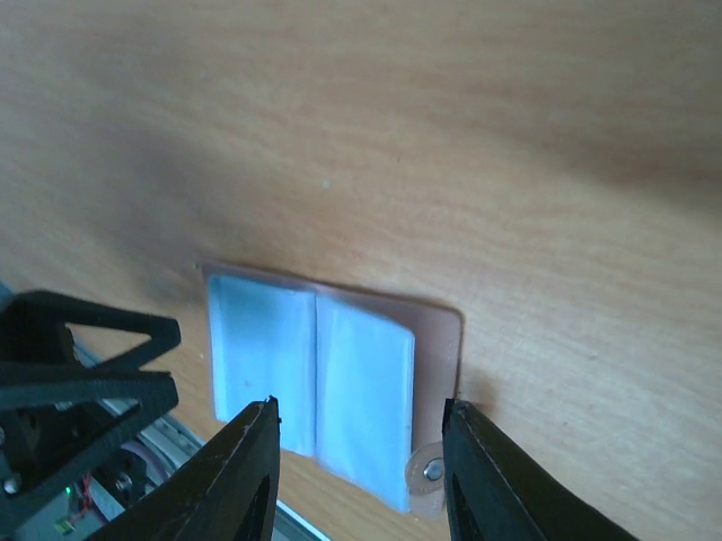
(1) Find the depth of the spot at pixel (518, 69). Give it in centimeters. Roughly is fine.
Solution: approximately 16 cm
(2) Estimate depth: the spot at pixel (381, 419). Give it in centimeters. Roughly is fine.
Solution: approximately 20 cm
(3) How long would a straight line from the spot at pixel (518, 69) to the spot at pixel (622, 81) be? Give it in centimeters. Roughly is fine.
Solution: approximately 3 cm
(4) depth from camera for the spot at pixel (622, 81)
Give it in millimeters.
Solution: approximately 142 mm
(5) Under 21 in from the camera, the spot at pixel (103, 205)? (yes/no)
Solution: yes
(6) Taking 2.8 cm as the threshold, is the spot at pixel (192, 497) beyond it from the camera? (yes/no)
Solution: yes
